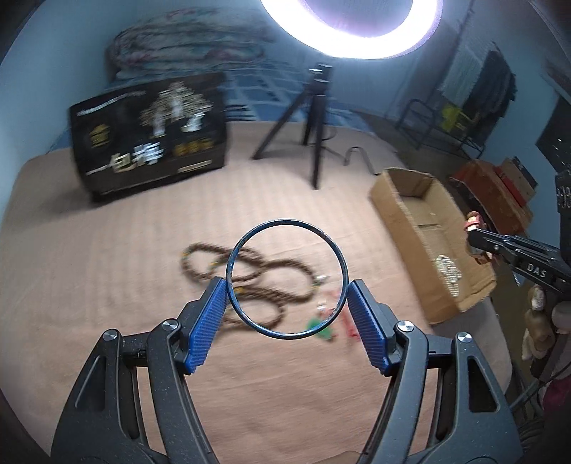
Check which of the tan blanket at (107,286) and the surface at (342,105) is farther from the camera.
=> the surface at (342,105)
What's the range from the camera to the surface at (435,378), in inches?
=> 7.6 inches
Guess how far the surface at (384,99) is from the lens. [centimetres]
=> 169.8 centimetres
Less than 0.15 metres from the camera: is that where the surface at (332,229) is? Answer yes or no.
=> no
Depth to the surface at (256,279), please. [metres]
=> 0.242 metres
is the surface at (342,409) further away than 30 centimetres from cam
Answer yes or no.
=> no
